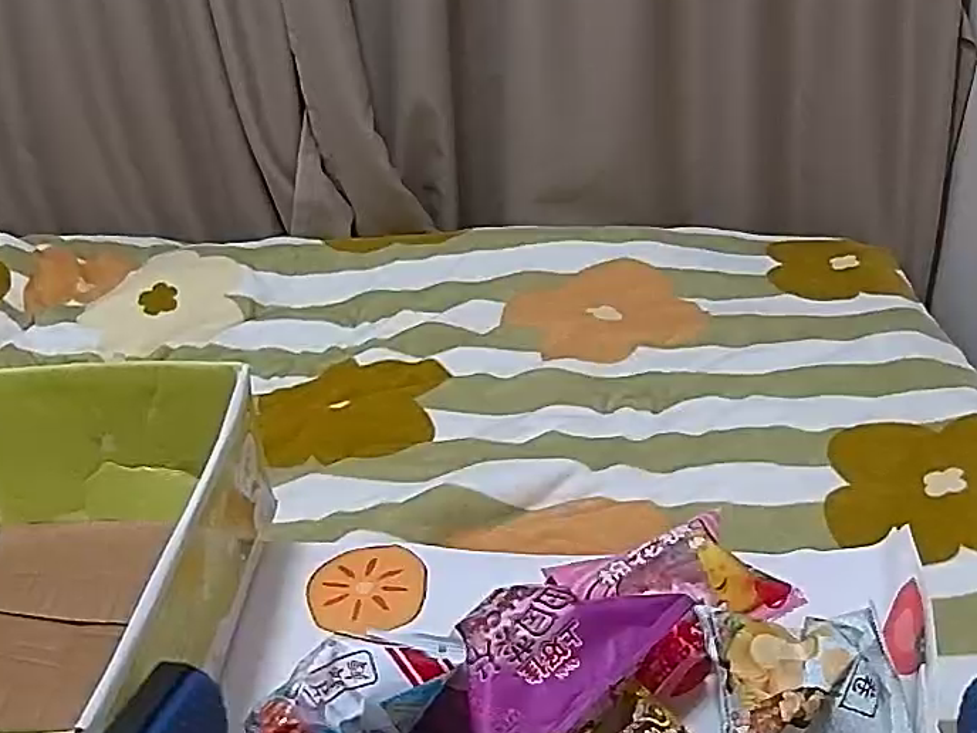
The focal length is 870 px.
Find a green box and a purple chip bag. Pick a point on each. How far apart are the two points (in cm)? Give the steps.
Green box: at (73, 441), depth ~ 55.3 cm
Purple chip bag: at (547, 659), depth ~ 40.5 cm
Gap across the image ~ 36.7 cm
Depth gap = 55.3 - 40.5 = 14.8 cm
Straight-line distance = sqrt(gap across the image**2 + depth gap**2) = sqrt(36.7**2 + 14.8**2) = 39.6 cm
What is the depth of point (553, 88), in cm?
140.8
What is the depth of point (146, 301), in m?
1.202
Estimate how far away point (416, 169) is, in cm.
148.1
